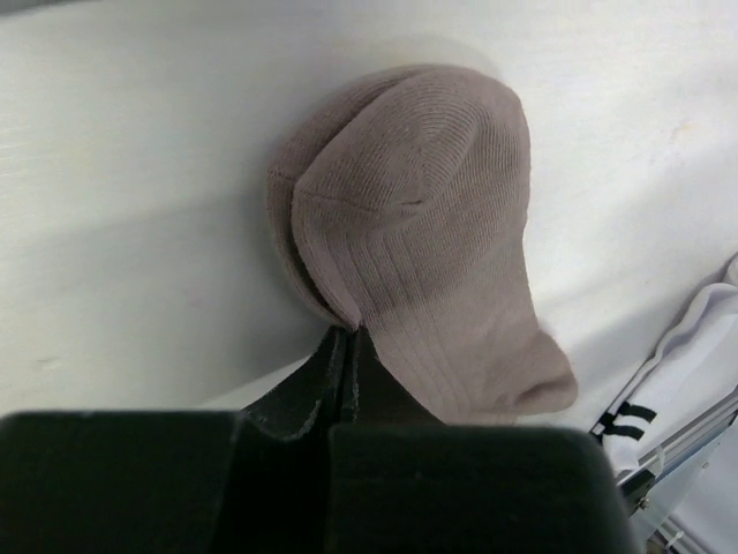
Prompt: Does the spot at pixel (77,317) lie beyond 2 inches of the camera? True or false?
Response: True.

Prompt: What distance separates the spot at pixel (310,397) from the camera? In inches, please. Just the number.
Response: 3.4

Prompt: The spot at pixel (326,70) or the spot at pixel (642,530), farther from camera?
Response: spot at pixel (642,530)

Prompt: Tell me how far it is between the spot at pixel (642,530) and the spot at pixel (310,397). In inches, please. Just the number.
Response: 29.2

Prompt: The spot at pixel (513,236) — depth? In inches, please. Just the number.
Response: 6.5

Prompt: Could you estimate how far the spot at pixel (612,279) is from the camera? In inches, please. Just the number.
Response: 9.1

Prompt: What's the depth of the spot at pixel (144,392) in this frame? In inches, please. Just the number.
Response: 5.0

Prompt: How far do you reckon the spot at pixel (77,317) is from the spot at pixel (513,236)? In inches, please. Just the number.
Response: 5.5

